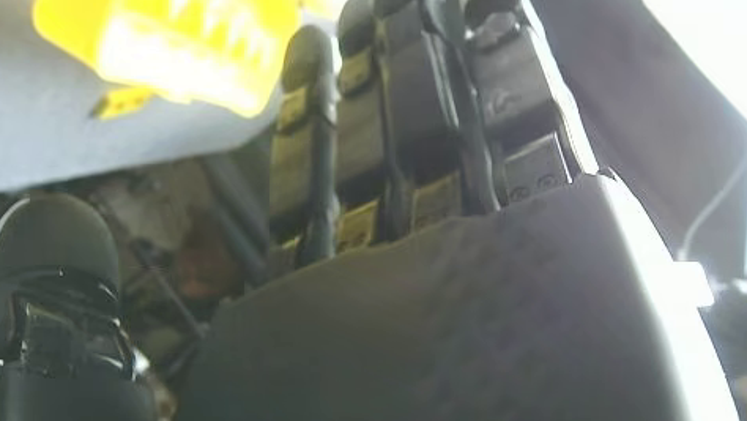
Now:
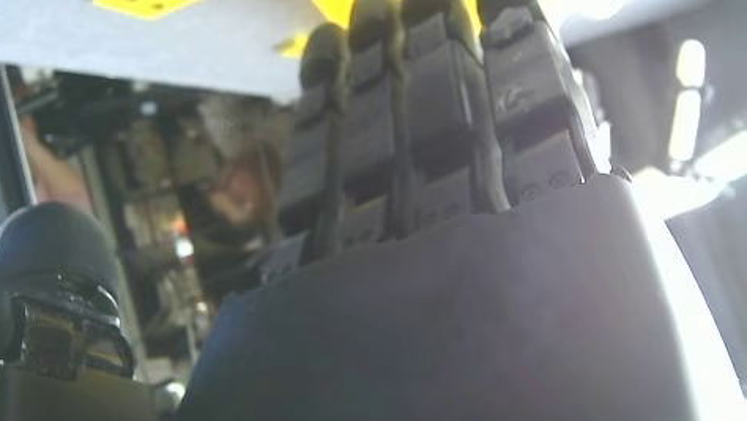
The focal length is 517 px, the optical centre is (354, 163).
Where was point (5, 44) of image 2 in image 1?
out of view
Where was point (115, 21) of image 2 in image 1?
out of view
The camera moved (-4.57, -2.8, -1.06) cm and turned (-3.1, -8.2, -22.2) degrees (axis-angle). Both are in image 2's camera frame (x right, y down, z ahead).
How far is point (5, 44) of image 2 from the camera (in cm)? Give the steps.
Match in image 1: out of view, so can't triangulate
Depth ≈ 28.3 cm
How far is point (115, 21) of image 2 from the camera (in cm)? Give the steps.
Match in image 1: out of view, so can't triangulate
Depth ≈ 29.3 cm
